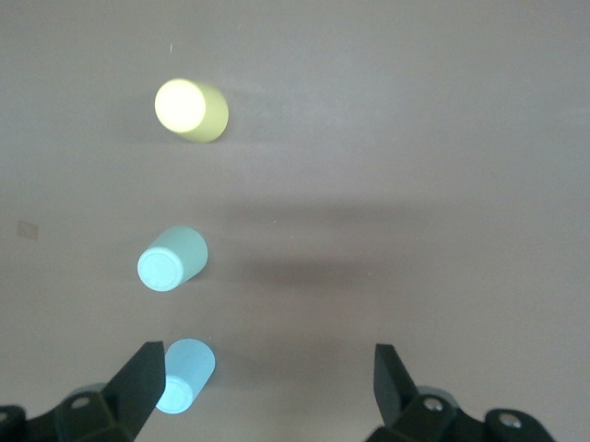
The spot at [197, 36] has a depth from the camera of 45.3 centimetres.
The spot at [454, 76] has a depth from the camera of 45.8 centimetres.
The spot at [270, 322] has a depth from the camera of 52.9 centimetres.
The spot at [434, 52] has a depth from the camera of 45.3 centimetres.
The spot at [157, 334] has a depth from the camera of 53.5 centimetres.
